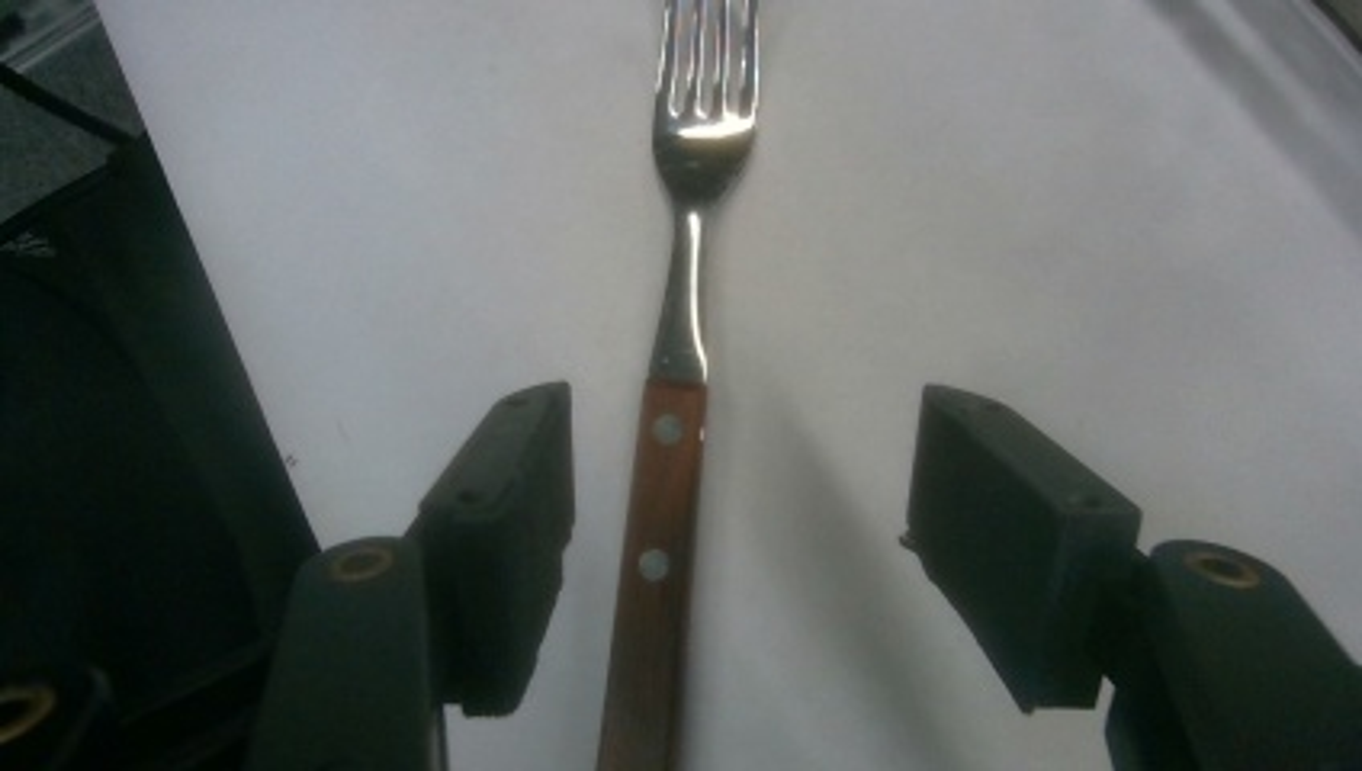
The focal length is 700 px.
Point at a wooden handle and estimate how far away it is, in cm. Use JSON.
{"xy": [640, 721], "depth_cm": 13.5}
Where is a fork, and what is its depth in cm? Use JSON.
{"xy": [708, 69], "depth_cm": 16.6}
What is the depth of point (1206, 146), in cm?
14.7
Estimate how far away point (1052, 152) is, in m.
0.15
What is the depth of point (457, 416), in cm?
15.8
